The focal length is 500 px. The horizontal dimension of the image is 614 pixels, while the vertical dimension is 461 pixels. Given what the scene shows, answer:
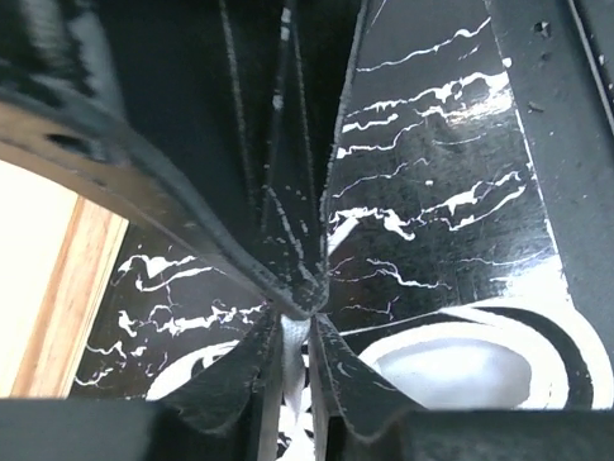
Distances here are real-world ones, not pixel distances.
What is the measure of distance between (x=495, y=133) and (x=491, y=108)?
0.01m

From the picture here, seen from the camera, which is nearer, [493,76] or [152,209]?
[152,209]

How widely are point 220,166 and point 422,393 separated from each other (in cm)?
16.8

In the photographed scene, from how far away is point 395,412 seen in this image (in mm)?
75

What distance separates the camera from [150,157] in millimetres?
64

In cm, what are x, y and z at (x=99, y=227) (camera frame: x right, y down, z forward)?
(-14.9, -0.2, 35.2)

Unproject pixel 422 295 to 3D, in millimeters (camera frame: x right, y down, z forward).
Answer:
(64, 36, 272)

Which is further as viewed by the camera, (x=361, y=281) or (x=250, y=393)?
(x=361, y=281)

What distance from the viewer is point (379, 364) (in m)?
0.20

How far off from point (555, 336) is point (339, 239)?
0.457 feet

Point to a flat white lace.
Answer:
[298,370]

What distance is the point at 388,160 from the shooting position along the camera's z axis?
11.64 inches

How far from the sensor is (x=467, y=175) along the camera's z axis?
27.4cm

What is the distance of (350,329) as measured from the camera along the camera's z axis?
0.933 feet

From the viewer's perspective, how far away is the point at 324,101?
0.350 ft

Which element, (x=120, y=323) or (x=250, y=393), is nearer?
(x=250, y=393)

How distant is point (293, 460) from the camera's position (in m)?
0.23

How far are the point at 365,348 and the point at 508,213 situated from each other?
0.385 ft
